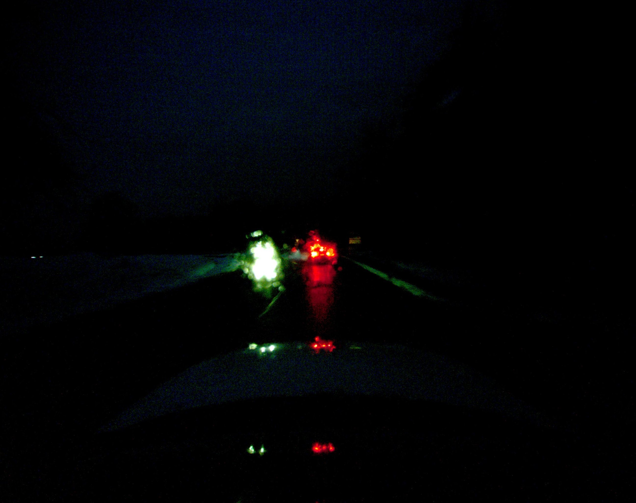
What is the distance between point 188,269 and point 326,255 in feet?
39.2

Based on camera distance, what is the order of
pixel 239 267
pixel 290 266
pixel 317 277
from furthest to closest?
pixel 290 266 > pixel 239 267 > pixel 317 277

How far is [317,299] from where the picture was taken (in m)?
7.17

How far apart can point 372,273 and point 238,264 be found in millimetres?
14747

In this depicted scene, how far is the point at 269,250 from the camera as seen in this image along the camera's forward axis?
120 feet

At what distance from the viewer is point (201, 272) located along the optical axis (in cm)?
1891

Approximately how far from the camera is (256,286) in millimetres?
9795

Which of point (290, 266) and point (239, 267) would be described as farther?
point (290, 266)

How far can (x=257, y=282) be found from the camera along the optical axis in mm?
11147

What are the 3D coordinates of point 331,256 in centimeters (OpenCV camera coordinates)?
(87, 66, 2364)

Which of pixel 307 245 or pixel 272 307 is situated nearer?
pixel 272 307

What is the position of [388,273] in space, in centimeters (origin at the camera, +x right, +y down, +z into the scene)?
(345, 122, 1239)

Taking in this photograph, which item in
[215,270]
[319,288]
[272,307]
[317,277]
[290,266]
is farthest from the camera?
[290,266]

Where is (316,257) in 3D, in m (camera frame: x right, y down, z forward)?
(-0.56, 0.73, 23.62)

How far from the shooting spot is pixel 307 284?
10.1m

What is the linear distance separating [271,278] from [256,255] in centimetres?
2435

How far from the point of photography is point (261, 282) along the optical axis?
1096 centimetres

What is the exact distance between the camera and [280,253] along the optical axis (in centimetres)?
3059

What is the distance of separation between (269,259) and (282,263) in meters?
6.36

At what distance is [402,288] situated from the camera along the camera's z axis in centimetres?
892

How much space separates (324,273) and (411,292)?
7.13m

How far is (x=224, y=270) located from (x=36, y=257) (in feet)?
231

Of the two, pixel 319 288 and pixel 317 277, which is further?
pixel 317 277
